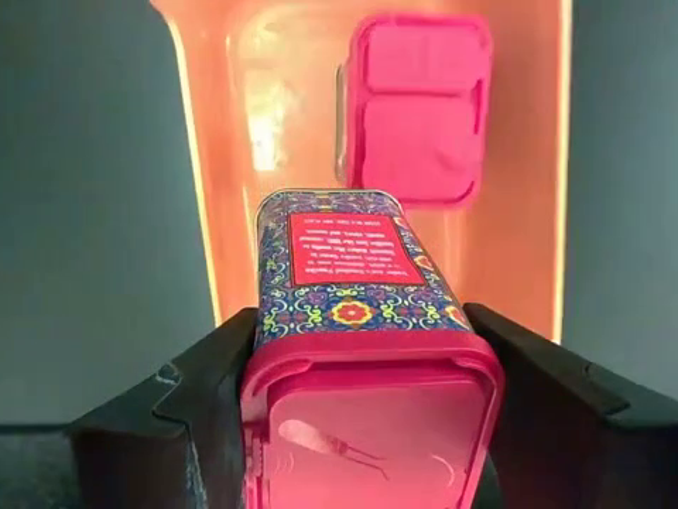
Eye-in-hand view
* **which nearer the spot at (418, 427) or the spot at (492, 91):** The spot at (418, 427)
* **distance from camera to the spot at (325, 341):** 3.0 inches
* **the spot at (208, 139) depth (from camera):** 7.5 inches
